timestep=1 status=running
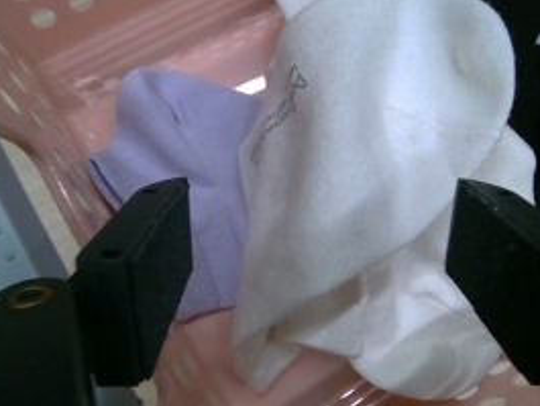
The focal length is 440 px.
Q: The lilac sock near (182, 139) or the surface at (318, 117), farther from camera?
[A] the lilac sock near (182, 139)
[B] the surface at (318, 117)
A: [A] the lilac sock near (182, 139)
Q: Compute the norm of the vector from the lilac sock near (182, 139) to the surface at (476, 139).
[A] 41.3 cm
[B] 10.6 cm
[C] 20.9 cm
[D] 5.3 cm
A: [B] 10.6 cm
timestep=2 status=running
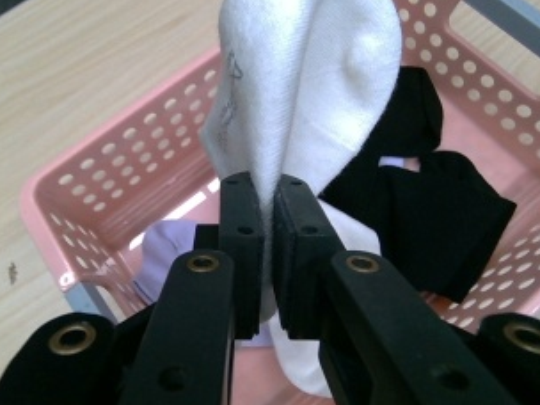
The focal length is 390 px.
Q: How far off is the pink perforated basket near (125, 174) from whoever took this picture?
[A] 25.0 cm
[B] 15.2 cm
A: [A] 25.0 cm
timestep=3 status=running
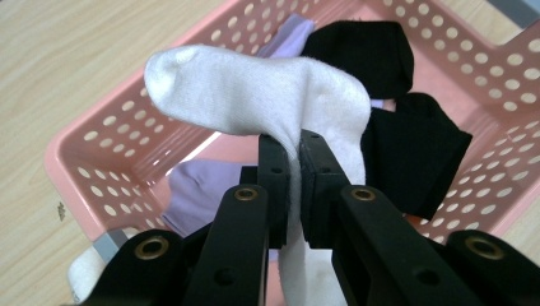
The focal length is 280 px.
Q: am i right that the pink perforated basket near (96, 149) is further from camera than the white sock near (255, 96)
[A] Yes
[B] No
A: [A] Yes
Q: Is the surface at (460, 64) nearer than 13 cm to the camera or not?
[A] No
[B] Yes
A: [A] No
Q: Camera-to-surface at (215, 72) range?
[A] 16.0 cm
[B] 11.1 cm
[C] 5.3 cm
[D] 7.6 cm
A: [B] 11.1 cm
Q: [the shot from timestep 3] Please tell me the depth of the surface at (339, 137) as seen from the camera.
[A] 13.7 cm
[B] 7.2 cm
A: [A] 13.7 cm
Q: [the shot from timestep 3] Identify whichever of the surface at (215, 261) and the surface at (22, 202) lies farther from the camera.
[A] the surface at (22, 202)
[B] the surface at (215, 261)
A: [A] the surface at (22, 202)
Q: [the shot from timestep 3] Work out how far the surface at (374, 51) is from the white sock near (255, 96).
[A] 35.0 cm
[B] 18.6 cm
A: [B] 18.6 cm
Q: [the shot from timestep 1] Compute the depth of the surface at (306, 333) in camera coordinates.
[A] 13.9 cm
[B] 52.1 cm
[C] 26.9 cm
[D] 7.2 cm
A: [A] 13.9 cm
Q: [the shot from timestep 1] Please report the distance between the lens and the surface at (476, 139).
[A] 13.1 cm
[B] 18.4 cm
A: [A] 13.1 cm
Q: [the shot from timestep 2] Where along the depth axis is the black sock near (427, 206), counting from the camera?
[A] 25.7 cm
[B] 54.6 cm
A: [A] 25.7 cm
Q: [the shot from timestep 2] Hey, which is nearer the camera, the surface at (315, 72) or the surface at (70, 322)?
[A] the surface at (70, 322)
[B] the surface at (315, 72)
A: [A] the surface at (70, 322)
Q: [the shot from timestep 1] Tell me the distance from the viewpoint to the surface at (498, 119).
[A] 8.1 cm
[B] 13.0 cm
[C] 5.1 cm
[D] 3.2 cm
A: [B] 13.0 cm
